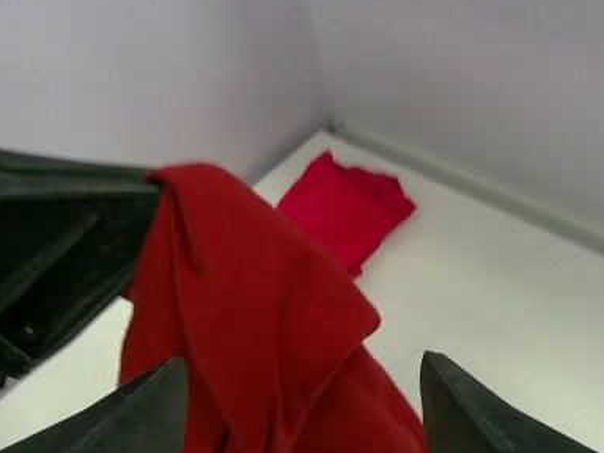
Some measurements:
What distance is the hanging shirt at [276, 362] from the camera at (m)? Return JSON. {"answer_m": 0.210}
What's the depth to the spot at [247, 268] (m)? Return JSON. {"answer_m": 0.212}
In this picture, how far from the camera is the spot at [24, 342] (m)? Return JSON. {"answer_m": 0.212}
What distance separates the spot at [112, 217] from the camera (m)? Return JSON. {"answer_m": 0.215}
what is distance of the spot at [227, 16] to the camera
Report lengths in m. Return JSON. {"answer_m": 0.811}
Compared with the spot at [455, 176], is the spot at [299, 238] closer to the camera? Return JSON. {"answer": true}
